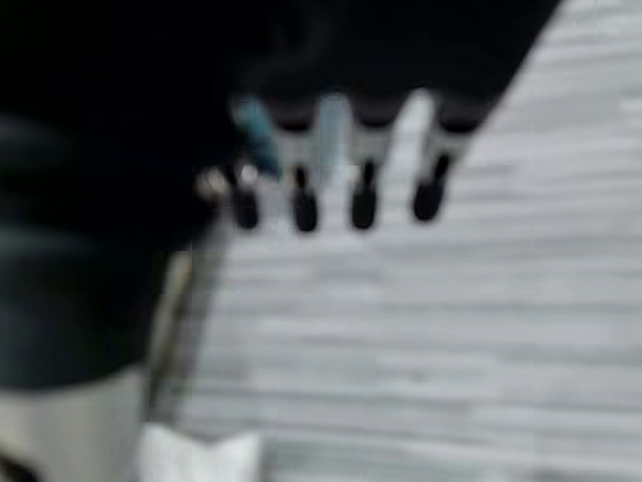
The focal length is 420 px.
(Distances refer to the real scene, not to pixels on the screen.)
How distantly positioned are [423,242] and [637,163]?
39.3 cm

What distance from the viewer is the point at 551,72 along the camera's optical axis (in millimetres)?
956

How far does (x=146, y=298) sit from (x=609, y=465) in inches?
24.81

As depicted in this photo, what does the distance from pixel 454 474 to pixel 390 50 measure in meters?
0.617

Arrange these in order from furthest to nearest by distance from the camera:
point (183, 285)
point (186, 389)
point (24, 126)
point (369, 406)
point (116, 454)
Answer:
point (183, 285) → point (186, 389) → point (369, 406) → point (116, 454) → point (24, 126)

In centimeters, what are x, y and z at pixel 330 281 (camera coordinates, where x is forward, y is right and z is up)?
(82.6, 1.9, -8.0)

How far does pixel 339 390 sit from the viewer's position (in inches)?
26.73

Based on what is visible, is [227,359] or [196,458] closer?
[196,458]

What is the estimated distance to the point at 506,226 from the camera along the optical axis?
2.510ft

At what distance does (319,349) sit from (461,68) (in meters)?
0.711

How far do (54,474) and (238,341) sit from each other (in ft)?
2.462

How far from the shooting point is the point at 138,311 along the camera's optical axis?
78mm

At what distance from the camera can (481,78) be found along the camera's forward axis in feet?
0.222

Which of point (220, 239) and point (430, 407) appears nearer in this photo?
point (430, 407)

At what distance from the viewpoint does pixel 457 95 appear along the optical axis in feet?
0.233

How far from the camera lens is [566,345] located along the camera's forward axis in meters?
0.596

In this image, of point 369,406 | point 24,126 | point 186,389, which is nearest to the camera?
point 24,126

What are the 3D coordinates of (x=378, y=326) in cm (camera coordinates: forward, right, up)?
(72.7, 10.2, -15.1)

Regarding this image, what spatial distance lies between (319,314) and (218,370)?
222 mm

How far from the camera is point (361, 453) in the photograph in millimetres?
603

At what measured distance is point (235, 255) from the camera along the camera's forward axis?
3.133 feet

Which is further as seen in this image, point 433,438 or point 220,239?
point 220,239

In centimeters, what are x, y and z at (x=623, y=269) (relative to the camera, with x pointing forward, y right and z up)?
(63.6, 47.3, -4.3)
